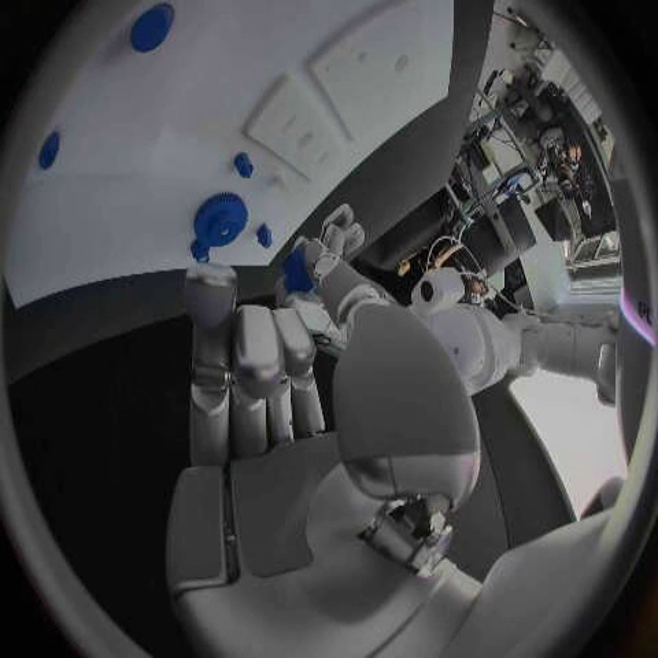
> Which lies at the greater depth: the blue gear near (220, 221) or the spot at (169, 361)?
spot at (169, 361)
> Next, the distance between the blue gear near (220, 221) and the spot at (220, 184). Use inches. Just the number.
1.2
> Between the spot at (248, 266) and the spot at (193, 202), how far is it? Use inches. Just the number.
7.0
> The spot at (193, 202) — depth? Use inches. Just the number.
5.3
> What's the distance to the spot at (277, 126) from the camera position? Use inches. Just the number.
4.6
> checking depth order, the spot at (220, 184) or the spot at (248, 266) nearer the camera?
spot at (220, 184)
